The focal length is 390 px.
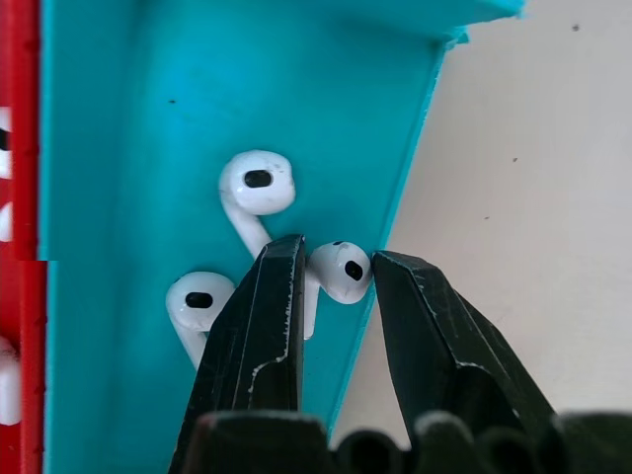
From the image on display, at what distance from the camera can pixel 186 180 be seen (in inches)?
3.73

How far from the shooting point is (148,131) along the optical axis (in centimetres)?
8.9

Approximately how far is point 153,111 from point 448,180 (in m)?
0.074

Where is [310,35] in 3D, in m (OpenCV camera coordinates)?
(0.000, -0.045, 0.086)

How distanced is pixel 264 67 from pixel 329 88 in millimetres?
16

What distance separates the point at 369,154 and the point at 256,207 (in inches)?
1.22

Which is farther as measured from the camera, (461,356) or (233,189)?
(233,189)

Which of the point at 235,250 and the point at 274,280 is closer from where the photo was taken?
the point at 274,280

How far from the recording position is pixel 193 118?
0.091m

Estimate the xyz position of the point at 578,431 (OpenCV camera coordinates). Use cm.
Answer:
(3.2, 2.3, 4.7)

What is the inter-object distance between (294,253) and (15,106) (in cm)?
5.4

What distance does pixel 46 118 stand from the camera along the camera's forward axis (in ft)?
0.198

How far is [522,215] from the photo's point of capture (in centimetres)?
11.0

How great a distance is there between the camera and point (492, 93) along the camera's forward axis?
0.097 meters

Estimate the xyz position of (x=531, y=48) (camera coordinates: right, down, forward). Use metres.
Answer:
(0.053, -0.046, 0.094)

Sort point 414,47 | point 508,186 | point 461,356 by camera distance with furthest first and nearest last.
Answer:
point 508,186 → point 414,47 → point 461,356

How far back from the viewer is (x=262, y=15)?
0.085 metres

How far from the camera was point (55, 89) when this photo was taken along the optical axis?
6.0 cm

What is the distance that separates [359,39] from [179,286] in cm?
7.3

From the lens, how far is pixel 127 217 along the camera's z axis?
9.4 centimetres

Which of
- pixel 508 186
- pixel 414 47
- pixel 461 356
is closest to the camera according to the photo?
pixel 461 356

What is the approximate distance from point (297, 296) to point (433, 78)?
0.203 ft

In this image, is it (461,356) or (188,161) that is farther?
(188,161)
